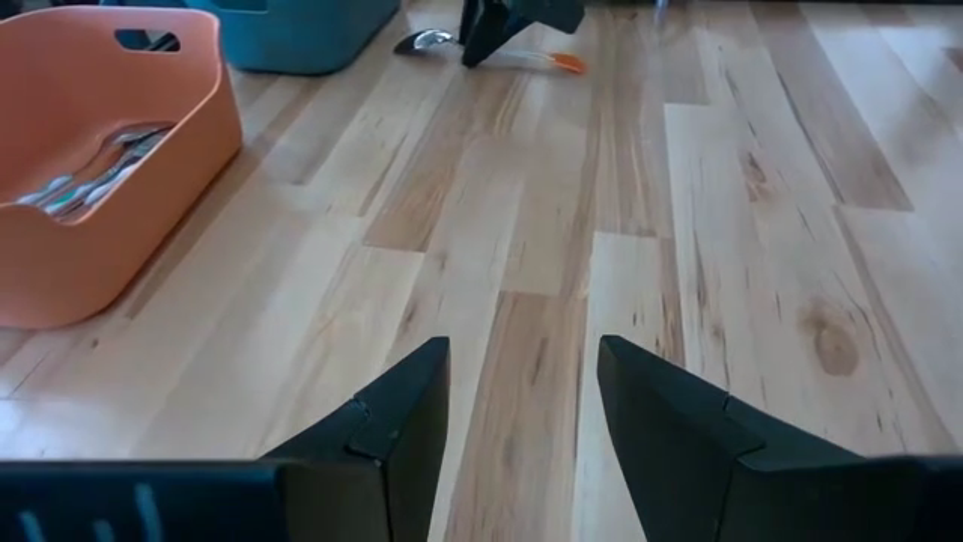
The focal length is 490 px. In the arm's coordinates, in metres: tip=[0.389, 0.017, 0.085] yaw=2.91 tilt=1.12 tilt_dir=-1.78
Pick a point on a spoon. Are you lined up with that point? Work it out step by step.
Spoon: pixel (429, 38)
Where the gripper would land if it went straight down: (524, 509)
Gap right in the image ≈ -0.063 m
Gap up in the image ≈ 0.390 m
Image right, in the arm's axes = (cos(yaw), sin(yaw)) = (cos(2.91), sin(2.91)) = (-0.973, 0.230)
Image up, in the arm's axes = (-sin(yaw), cos(yaw)) = (-0.230, -0.973)
Move = gap right * image right + gap up * image up = -0.063 * (-0.973, 0.230) + 0.390 * (-0.230, -0.973) = (-0.028, -0.394) m
Goal = tip + move = (0.389, 0.017) + (-0.028, -0.394) = (0.361, -0.377) m
Distance to move = sqrt((-0.028)^2 + (-0.394)^2) = 0.395 m
Lined up (within 0.02 m)? 0.395 >= 0.02, so no
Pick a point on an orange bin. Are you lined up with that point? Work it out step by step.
Orange bin: pixel (85, 88)
Where the gripper would land if it went straight down: (524, 509)
Gap right in the image ≈ -0.289 m
Gap up in the image ≈ 0.262 m
Image right, in the arm's axes = (cos(yaw), sin(yaw)) = (cos(2.91), sin(2.91)) = (-0.973, 0.230)
Image up, in the arm's axes = (-sin(yaw), cos(yaw)) = (-0.230, -0.973)
Move = gap right * image right + gap up * image up = -0.289 * (-0.973, 0.230) + 0.262 * (-0.230, -0.973) = (0.221, -0.321) m
Goal = tip + move = (0.389, 0.017) + (0.221, -0.321) = (0.610, -0.304) m
Distance to move = sqrt(0.221^2 + (-0.321)^2) = 0.390 m
Lined up (within 0.02 m)? 0.390 >= 0.02, so no
